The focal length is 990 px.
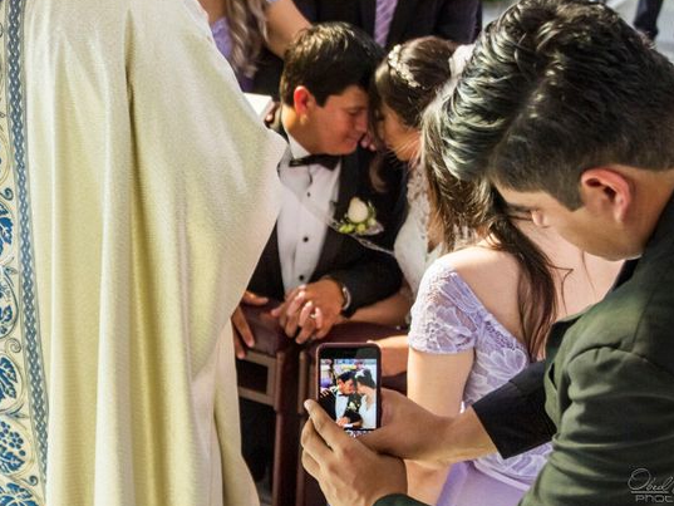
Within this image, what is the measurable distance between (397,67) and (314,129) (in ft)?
0.89

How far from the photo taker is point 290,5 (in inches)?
111

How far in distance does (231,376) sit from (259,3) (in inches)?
57.4

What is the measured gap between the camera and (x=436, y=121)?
60.1 inches

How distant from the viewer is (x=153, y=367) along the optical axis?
1.46m

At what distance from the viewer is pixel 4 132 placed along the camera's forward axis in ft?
4.64

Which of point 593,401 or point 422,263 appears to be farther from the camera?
point 422,263

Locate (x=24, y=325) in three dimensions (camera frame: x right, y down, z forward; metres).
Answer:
(-0.47, 0.11, 1.51)

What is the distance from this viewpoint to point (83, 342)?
144 centimetres

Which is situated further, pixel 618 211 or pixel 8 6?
pixel 8 6

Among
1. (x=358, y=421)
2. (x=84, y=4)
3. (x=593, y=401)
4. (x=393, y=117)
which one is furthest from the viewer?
(x=393, y=117)

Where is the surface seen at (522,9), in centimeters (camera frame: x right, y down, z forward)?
(21, -27, 112)

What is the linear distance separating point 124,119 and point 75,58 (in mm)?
99

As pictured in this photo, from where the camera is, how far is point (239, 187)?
4.57 feet

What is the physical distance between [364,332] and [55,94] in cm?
91

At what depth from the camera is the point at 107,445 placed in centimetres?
142

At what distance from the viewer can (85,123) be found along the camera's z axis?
4.40 ft

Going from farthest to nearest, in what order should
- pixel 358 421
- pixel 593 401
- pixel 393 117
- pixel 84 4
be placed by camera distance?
pixel 393 117, pixel 358 421, pixel 84 4, pixel 593 401

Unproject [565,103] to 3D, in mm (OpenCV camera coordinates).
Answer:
(235, -154, 1018)

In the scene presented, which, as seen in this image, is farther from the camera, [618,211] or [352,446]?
[352,446]

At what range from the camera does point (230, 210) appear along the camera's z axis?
1389 mm

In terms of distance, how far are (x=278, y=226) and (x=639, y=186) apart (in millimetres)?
1356

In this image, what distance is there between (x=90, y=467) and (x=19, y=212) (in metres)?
0.40
